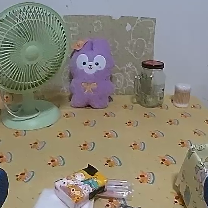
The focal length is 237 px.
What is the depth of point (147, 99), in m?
0.751
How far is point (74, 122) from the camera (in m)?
0.646
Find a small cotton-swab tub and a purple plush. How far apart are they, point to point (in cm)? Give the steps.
Small cotton-swab tub: at (181, 95), depth ≈ 74.6 cm
Purple plush: at (90, 78), depth ≈ 71.2 cm
Difference across the image ≈ 29.7 cm
Depth difference = 74.6 - 71.2 = 3.4 cm
Distance = √(difference across the image² + depth difference²) = √(29.7² + 3.4²) = 29.9 cm
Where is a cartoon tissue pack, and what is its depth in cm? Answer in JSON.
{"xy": [79, 186], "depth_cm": 34.2}
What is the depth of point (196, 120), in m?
0.665
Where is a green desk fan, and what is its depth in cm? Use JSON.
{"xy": [23, 63], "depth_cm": 49.5}
